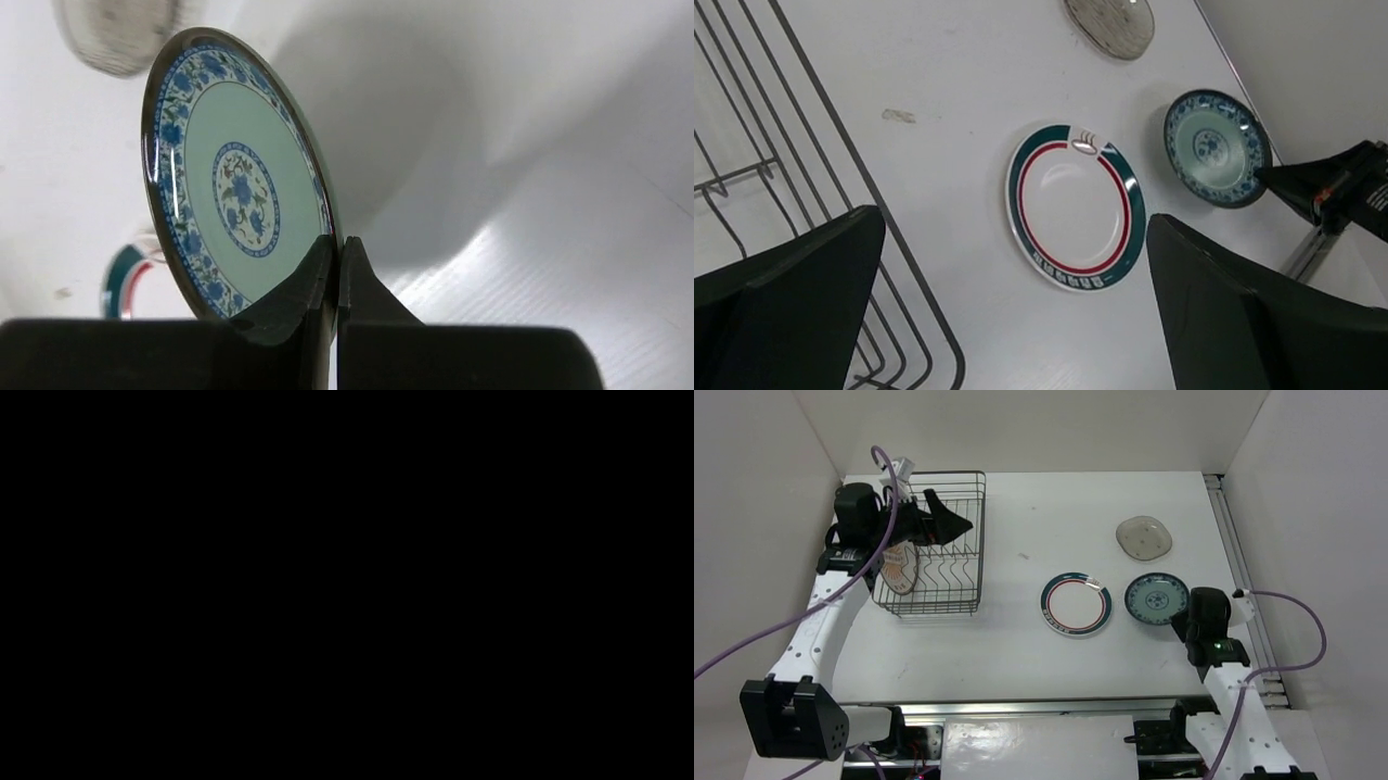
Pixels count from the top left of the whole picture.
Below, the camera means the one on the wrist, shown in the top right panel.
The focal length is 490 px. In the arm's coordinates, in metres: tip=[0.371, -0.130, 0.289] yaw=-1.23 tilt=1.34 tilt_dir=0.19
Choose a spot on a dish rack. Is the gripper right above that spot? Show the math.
Dish rack: at (782, 110)
Going straight down, the gripper lands at: (827, 311)
Offset right in the image ≈ -0.060 m
Offset up in the image ≈ 0.151 m
Image right, in the arm's axes = (cos(yaw), sin(yaw)) = (cos(-1.23), sin(-1.23)) = (0.334, -0.942)
Image up, in the arm's axes = (-sin(yaw), cos(yaw)) = (0.942, 0.334)
Move = offset right * image right + offset up * image up = -0.060 * (0.334, -0.942) + 0.151 * (0.942, 0.334) = (0.122, 0.107) m
Goal = tip + move = (0.371, -0.130) + (0.122, 0.107) = (0.493, -0.023) m
Distance to move = sqrt(0.122^2 + 0.107^2) = 0.162 m
Lined up (within 0.02 m)? 0.162 >= 0.02, so no
